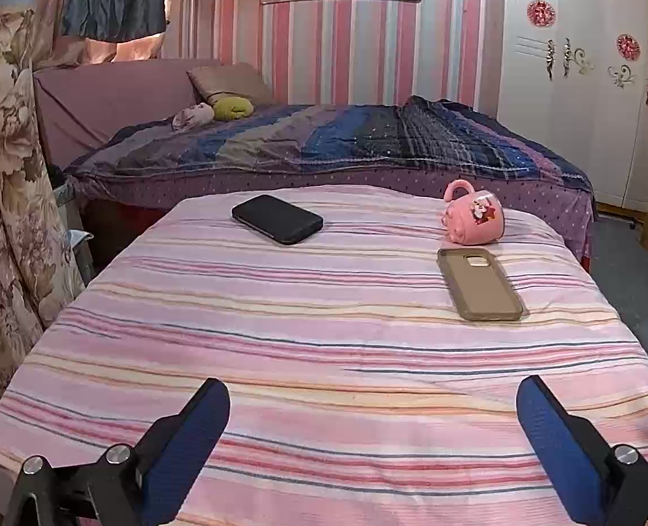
Which one is deeper in the image, the spot at [324, 172] or the pink mug at [474, 213]? spot at [324, 172]
The black phone at [277, 218] — depth (mm)? Digits only. 549
How far does the camera sit from the tan phone case at [480, 291] (mm)? Digits only. 383
What's the camera depth reading for the spot at [249, 439] (mm)? Digits only. 233
Report the point-to-point distance between the pink mug at [474, 213] and the black phone at [277, 218]. (Unit: mm) Digits only. 295
Say how far the spot at [499, 165] is from the tan phone case at [480, 291]. (Unit: mm) Digits only. 770
Along the viewing direction, how far away is the spot at [595, 279] (mm)? Digits only. 1299
What's the depth to the spot at [596, 237] (mm)? Digits only. 1701
